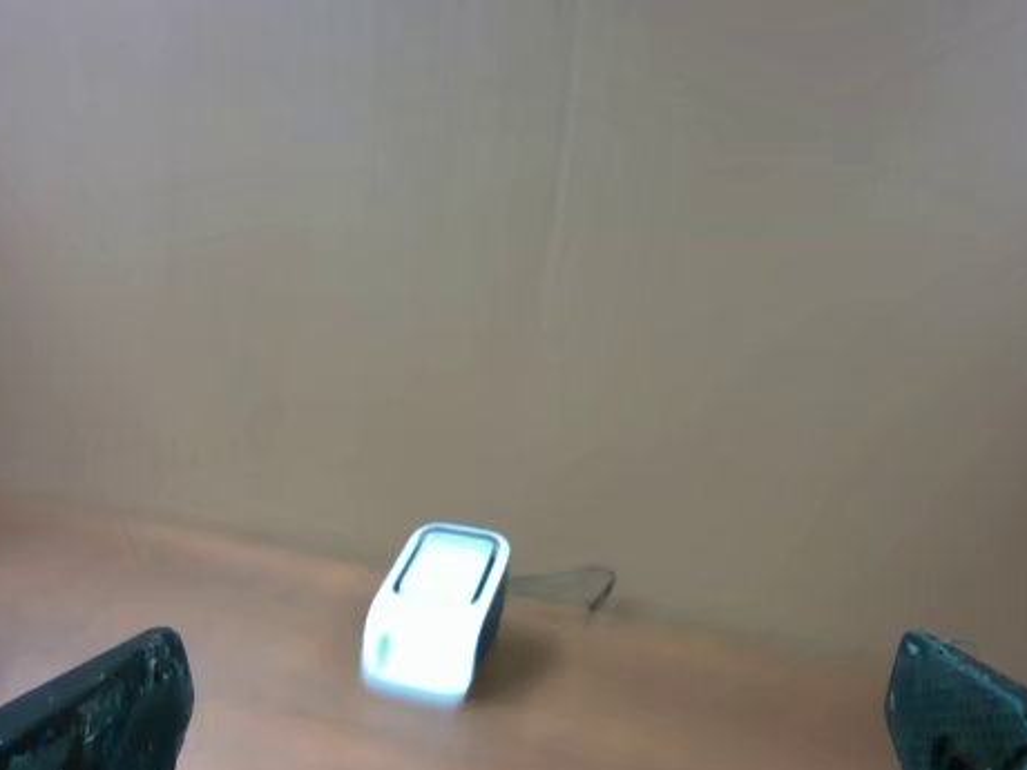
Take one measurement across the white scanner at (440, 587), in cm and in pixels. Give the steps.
True size ≈ 14.5 cm
Opposite edges: (413, 700), (456, 525)
Size in the image = sqrt((456 - 413)^2 + (700 - 525)^2) = 180 px
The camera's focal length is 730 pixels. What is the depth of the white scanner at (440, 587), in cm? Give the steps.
Distance = focal length * true size / size in the image = 730 * 14.5 / 180 = 58.8 cm
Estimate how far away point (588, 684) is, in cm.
57.5
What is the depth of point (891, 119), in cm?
55.3
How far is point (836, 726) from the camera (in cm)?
54.2
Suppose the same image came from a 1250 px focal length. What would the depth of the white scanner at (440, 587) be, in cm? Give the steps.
Distance = focal length * true size / size in the image = 1250 * 14.5 / 180 = 100.7 cm
